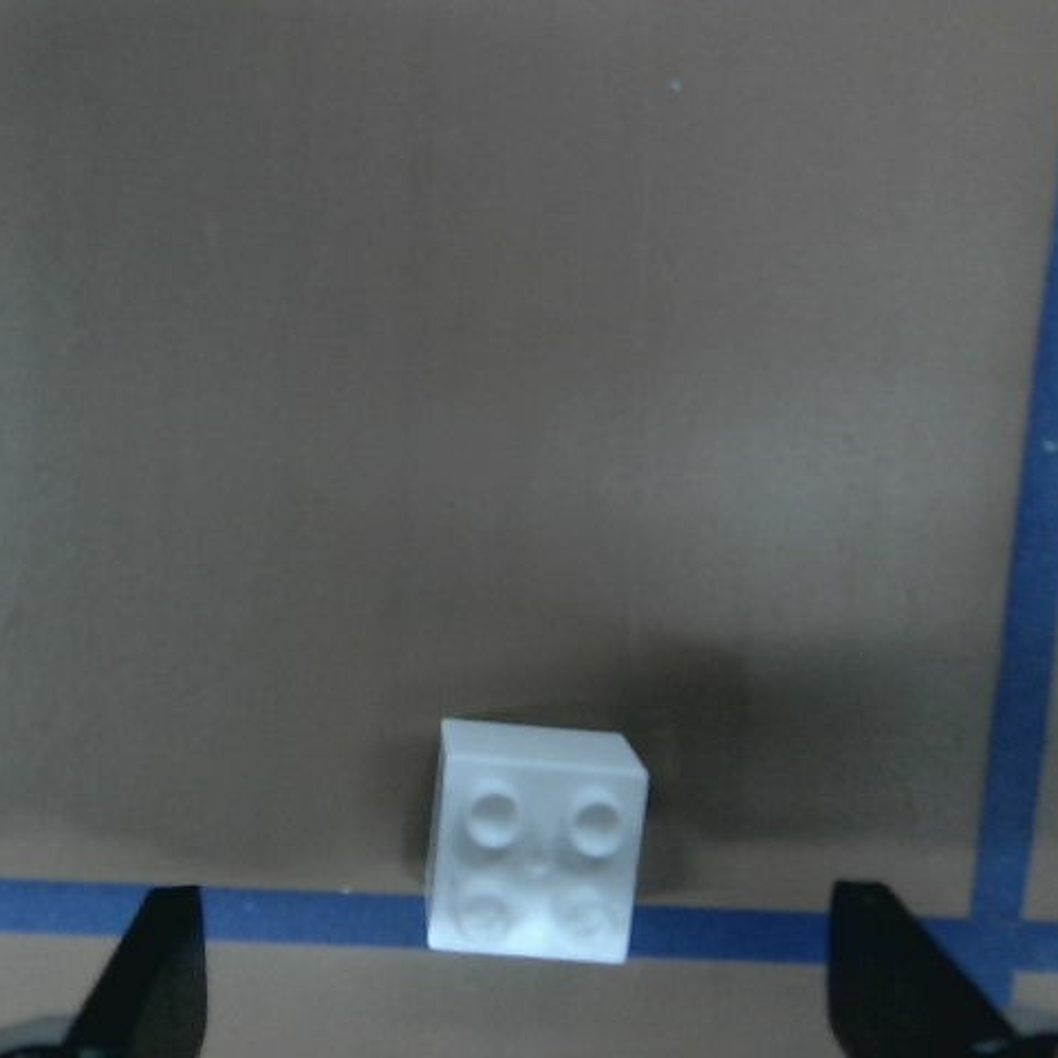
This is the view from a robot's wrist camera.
Prompt: is the block over 1 centimetre wide
True or false?
Response: true

Prompt: Find the depth of the block. (Unit: cm)
Response: Along the camera's viewing axis, the block is 15.5 centimetres out.

